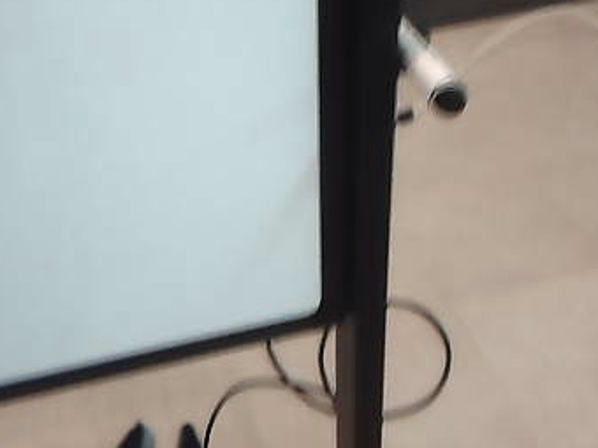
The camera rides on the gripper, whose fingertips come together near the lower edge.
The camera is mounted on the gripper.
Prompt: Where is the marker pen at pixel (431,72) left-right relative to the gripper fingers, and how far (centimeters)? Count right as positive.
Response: 9.3

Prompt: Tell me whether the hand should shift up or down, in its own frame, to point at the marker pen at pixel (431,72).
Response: down

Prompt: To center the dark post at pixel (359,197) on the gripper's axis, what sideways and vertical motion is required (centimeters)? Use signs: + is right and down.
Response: [6.8, 17.6]

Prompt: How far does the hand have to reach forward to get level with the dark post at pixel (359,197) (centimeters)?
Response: 28.6

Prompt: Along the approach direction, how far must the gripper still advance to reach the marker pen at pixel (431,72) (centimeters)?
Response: 26.8

